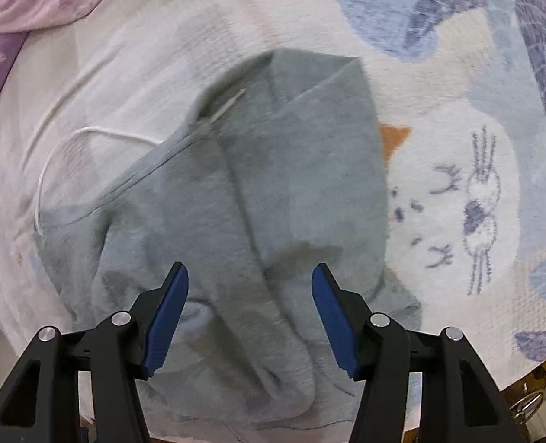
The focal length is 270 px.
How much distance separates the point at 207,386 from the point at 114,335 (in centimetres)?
22.4

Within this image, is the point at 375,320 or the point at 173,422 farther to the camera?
the point at 173,422

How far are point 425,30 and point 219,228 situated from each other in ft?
0.81

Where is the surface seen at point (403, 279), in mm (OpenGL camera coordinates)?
(108, -49, -197)

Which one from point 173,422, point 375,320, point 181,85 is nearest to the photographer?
point 375,320

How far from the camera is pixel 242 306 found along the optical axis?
0.709 ft

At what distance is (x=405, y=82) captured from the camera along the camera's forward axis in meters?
0.17

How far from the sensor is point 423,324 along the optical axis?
198 mm

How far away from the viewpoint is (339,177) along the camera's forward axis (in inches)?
7.40

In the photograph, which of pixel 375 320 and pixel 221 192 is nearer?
pixel 375 320

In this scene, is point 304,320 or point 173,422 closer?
point 304,320

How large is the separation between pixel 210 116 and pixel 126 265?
167 millimetres

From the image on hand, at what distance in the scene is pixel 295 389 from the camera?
0.22 meters

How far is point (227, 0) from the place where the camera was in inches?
7.45

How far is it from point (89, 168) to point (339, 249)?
29.5cm

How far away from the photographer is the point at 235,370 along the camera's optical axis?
9.13 inches

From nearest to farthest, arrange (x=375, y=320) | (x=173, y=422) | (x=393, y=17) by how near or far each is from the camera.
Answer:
(x=375, y=320) → (x=393, y=17) → (x=173, y=422)

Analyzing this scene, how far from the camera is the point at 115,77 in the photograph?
0.24 m

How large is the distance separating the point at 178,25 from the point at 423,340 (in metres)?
0.31

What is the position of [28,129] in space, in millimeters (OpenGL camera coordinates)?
(-417, 151, -290)

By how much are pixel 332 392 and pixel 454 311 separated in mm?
136

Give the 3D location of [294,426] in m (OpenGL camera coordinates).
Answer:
(0.030, -0.229, -0.230)

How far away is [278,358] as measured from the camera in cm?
21.7
